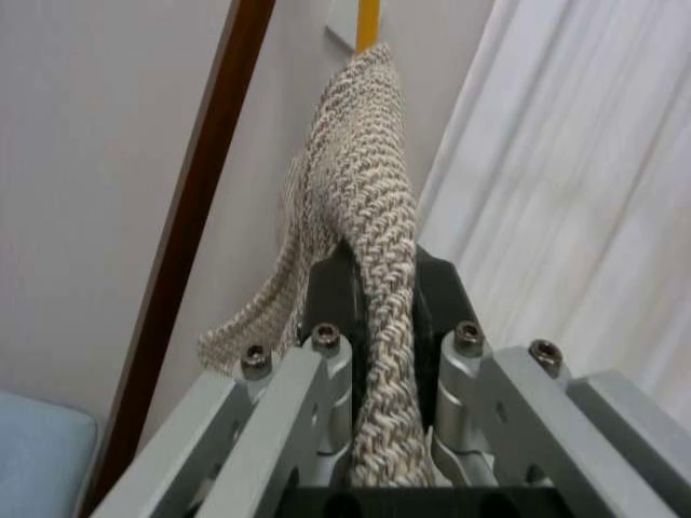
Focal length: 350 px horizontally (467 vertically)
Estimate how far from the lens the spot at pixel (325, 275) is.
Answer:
about 4.6 inches
